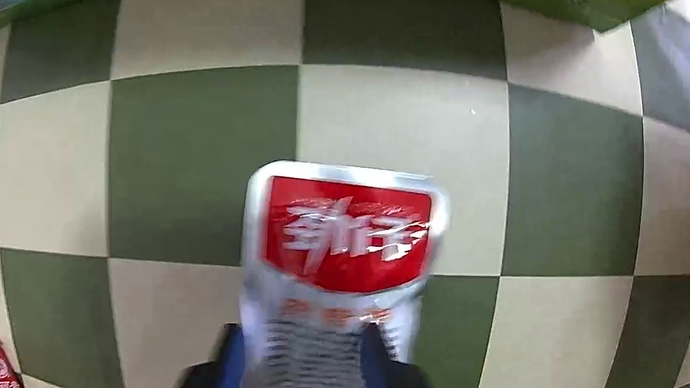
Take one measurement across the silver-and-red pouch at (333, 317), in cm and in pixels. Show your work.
Actual span ≈ 6.6 cm
Edge pixels: (239, 309), (418, 325)
Span in pixels = √((418 - 239)² + (325 - 309)²) = 180 px
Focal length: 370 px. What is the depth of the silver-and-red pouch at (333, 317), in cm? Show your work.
Depth = focal length · actual span / span in pixels = 370 · 6.6 / 180 = 13.6 cm
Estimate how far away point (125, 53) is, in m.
0.153
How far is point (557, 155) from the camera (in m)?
0.143
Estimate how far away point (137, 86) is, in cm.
15.5
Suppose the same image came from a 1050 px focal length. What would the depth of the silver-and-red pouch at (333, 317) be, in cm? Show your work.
Depth = focal length · actual span / span in pixels = 1050 · 6.6 / 180 = 38.5 cm
